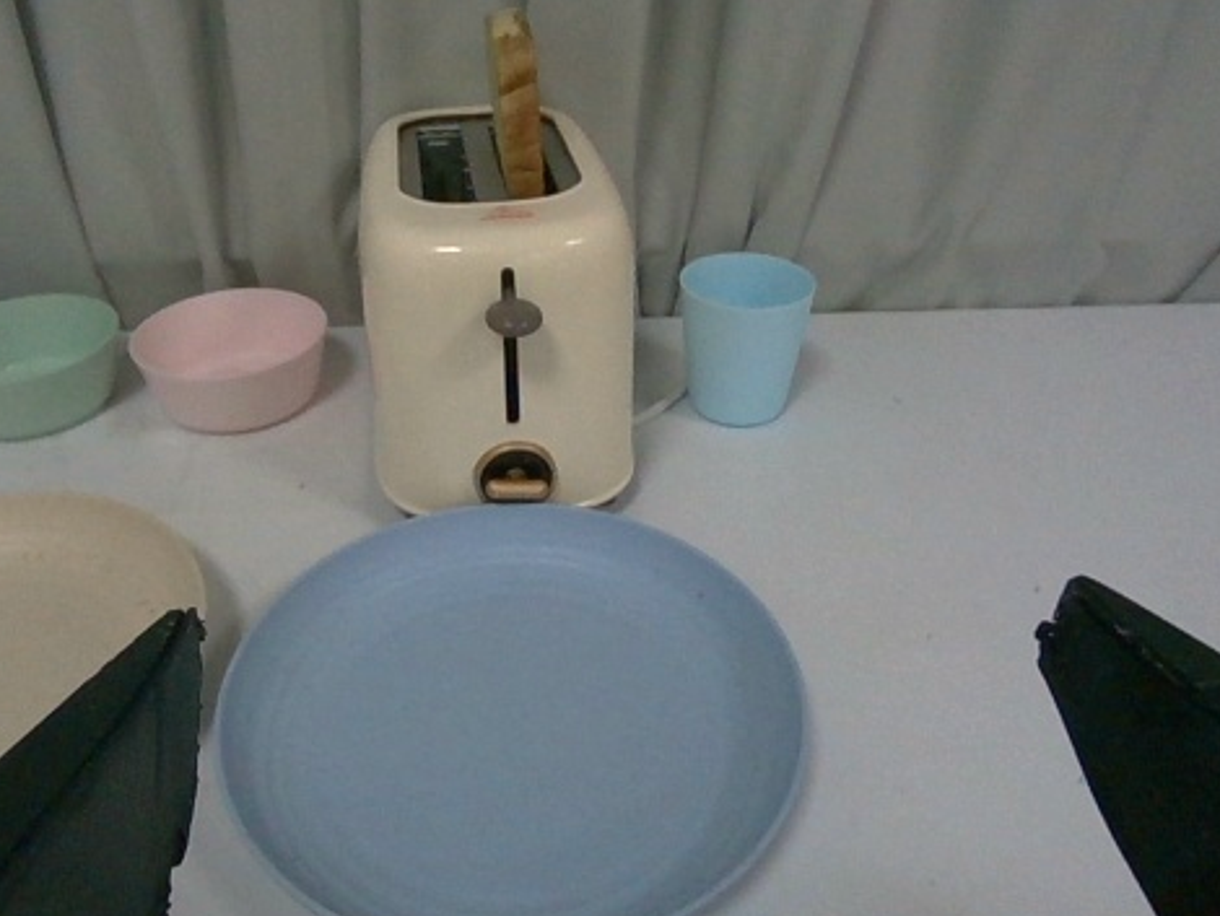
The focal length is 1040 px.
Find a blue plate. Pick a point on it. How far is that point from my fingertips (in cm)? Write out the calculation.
Where the fingertips would meet: at (580, 615), depth: about 10.0 cm
Blue plate: at (512, 727), depth: about 41.0 cm
Forward = object depth - fingertip depth = 41.0 - 10.0 = 31.0 cm
Right of the fingertips: about -0.3 cm
Down from the fingertips: about 11.4 cm
Distance = sqrt(forward^2 + right^2 + down^2) = sqrt(31.0^2 + (-0.3)^2 + 11.4^2) = 33.0 cm
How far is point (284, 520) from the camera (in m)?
0.542
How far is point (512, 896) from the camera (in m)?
0.348
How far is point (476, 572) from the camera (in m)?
0.485
